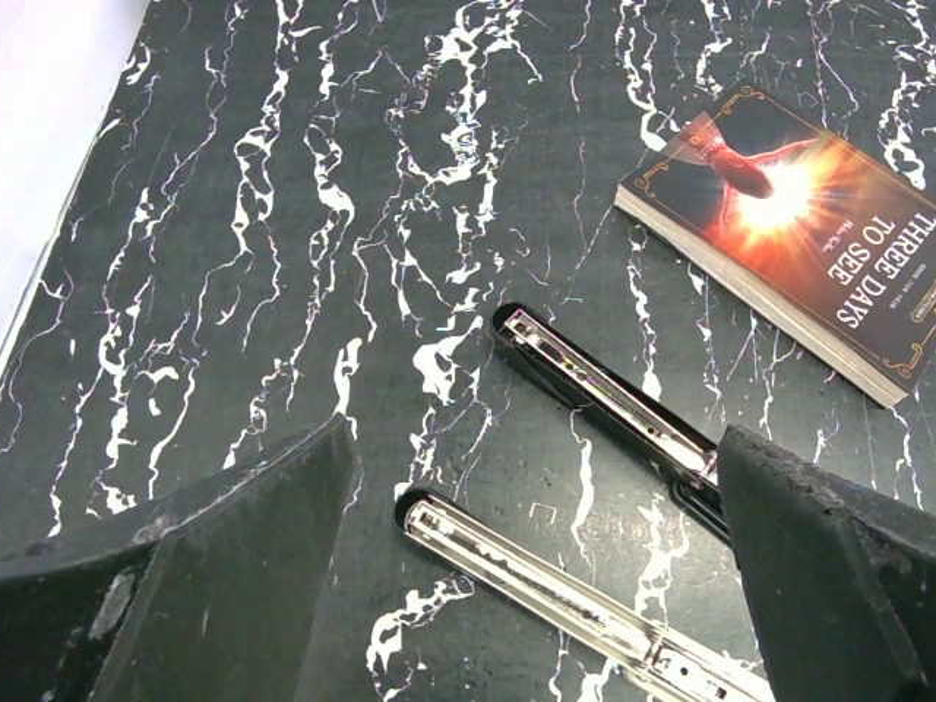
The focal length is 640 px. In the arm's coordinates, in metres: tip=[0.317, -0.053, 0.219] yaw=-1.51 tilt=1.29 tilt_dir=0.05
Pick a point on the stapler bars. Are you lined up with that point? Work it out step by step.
Stapler bars: at (541, 512)
Going straight down, the gripper lands at: (527, 542)
Offset right in the image ≈ 0.008 m
Offset up in the image ≈ 0.016 m
Image right, in the arm's axes = (cos(yaw), sin(yaw)) = (cos(-1.51), sin(-1.51)) = (0.061, -0.998)
Image up, in the arm's axes = (-sin(yaw), cos(yaw)) = (0.998, 0.061)
Move = offset right · image right + offset up · image up = 0.008 · (0.061, -0.998) + 0.016 · (0.998, 0.061) = (0.016, -0.007) m
Target = tip + move = (0.317, -0.053) + (0.016, -0.007) = (0.333, -0.060) m
Distance to move = √(0.016² + (-0.007)²) = 0.017 m
Lined up (within 0.02 m)? 0.017 < 0.02, so yes
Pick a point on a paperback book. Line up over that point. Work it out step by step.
Paperback book: at (824, 242)
Going straight down, the gripper lands at: (527, 542)
Offset right in the image ≈ 0.185 m
Offset up in the image ≈ 0.178 m
Image right, in the arm's axes = (cos(yaw), sin(yaw)) = (cos(-1.51), sin(-1.51)) = (0.061, -0.998)
Image up, in the arm's axes = (-sin(yaw), cos(yaw)) = (0.998, 0.061)
Move = offset right · image right + offset up · image up = 0.185 · (0.061, -0.998) + 0.178 · (0.998, 0.061) = (0.189, -0.174) m
Target = tip + move = (0.317, -0.053) + (0.189, -0.174) = (0.506, -0.227) m
Distance to move = √(0.189² + (-0.174)²) = 0.257 m
Lined up before the move (within 0.02 m)? 0.257 ≥ 0.02, so no
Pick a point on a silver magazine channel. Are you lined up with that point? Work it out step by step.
Silver magazine channel: at (576, 594)
Going straight down, the gripper lands at: (527, 542)
Offset right in the image ≈ 0.024 m
Offset up in the image ≈ -0.028 m
Image right, in the arm's axes = (cos(yaw), sin(yaw)) = (cos(-1.51), sin(-1.51)) = (0.061, -0.998)
Image up, in the arm's axes = (-sin(yaw), cos(yaw)) = (0.998, 0.061)
Move = offset right · image right + offset up · image up = 0.024 · (0.061, -0.998) + (-0.028) · (0.998, 0.061) = (-0.026, -0.026) m
Target = tip + move = (0.317, -0.053) + (-0.026, -0.026) = (0.291, -0.079) m
Distance to move = √((-0.026)² + (-0.026)²) = 0.037 m
Lined up (within 0.02 m)? 0.037 ≥ 0.02, so no
